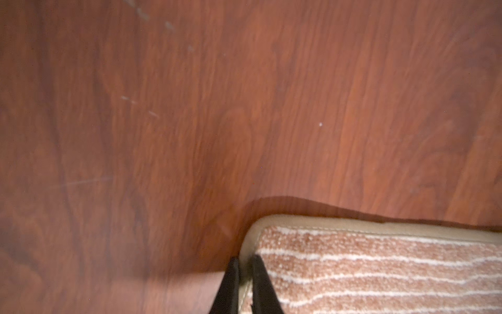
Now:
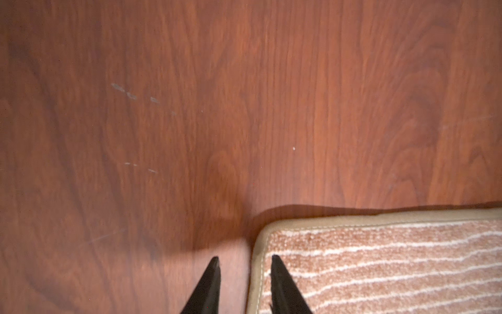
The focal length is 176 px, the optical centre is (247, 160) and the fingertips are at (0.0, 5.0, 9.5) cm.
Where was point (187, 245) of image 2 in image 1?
[180, 211]
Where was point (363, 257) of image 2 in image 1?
[362, 267]
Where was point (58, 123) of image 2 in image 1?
[43, 25]
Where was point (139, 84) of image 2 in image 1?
[154, 2]
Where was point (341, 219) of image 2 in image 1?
[345, 222]
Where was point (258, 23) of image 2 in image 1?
out of view
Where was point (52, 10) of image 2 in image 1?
out of view
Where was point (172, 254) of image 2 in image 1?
[161, 219]
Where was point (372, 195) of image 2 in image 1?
[392, 196]
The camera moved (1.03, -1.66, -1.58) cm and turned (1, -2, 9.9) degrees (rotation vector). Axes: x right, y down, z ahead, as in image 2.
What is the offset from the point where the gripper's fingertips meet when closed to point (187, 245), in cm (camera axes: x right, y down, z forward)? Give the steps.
Match in image 1: (180, 211)
Lens distortion: small, but non-square pixels can throw off triangulation
Estimated depth ~ 10.6 cm
Right of the camera ~ -3.7 cm
Down from the camera ~ 4.8 cm
Offset = (right, down, depth) - fingertips = (-3.7, 4.8, 10.6) - (0.0, 5.0, 9.5) = (-3.7, -0.2, 1.1) cm
Between the fingers? maybe
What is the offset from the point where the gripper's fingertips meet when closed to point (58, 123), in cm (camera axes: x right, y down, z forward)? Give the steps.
Match in image 1: (43, 25)
Lens distortion: small
With the camera's turn undone = (43, 25) rotated by (-1, 2, -9.9) degrees = (40, 70)
Disparity in y = 70 - 123 = -53 px
Pixels from centre = 70 - 160 = -90 px
Depth = (focal length * move down - pixels from centre * move ahead) / disparity = (176 * (-1.66) - (-90) * (-1.58)) / (-53) = (-292.16 - 142.2) / (-53) = -434.36 / (-53) = 8.2 cm
Right of the camera = (x - centre x) * depth / focal length = (58 - 247) * 8.2 / 176 = -8.8 cm
Down from the camera = (y - centre y) * depth / focal length = (123 - 160) * 8.2 / 176 = -1.7 cm
Offset = (right, down, depth) - fingertips = (-8.8, -1.7, 8.2) - (0.0, 5.0, 9.5) = (-8.8, -6.7, -1.3) cm
Between the fingers? no
